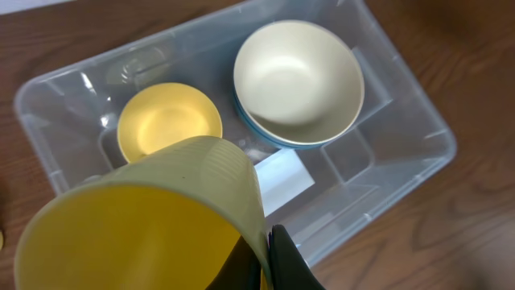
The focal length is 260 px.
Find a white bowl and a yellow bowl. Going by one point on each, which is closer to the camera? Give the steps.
White bowl: pixel (299, 85), depth ≈ 37.7 cm
Yellow bowl: pixel (170, 113), depth ≈ 34.0 cm
Comparison: 34.0 < 37.7
Answer: yellow bowl
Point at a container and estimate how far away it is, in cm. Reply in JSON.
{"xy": [365, 169], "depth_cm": 42.9}
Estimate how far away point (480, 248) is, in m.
0.439
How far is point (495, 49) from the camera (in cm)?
55.8
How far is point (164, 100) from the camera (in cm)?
32.5
